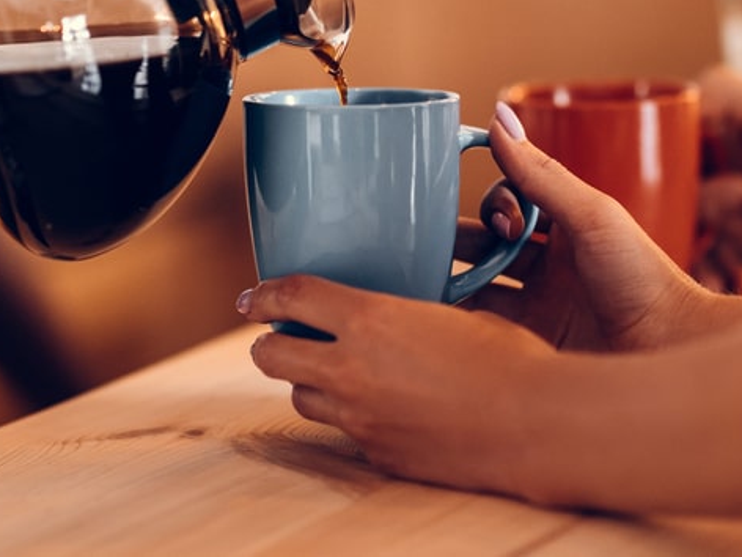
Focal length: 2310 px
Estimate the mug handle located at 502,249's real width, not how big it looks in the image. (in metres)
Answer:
approx. 0.038 metres
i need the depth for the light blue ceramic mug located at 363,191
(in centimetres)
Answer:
approx. 90.4 centimetres
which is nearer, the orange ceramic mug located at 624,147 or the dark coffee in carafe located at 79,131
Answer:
the dark coffee in carafe
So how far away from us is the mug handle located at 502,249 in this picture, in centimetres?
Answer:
approx. 94.4 centimetres
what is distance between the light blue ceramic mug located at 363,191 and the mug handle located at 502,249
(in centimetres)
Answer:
approx. 7.5 centimetres
